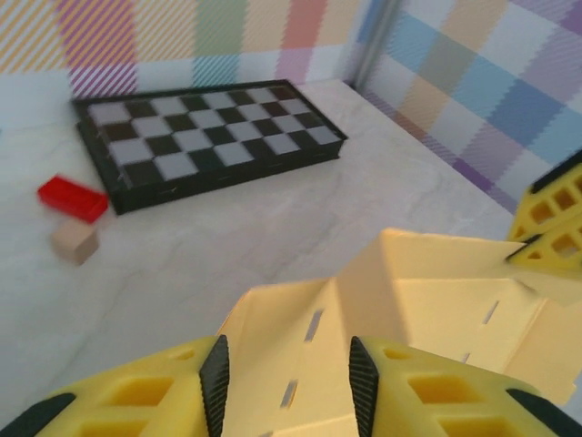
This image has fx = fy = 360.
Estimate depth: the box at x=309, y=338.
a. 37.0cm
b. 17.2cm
b
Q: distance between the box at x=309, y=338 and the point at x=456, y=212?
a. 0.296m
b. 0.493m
b
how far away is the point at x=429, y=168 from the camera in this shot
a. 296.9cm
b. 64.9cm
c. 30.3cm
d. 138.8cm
b
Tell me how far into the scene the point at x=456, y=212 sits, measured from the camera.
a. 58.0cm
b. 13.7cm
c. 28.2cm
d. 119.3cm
a
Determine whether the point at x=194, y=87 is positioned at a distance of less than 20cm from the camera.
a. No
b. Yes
a
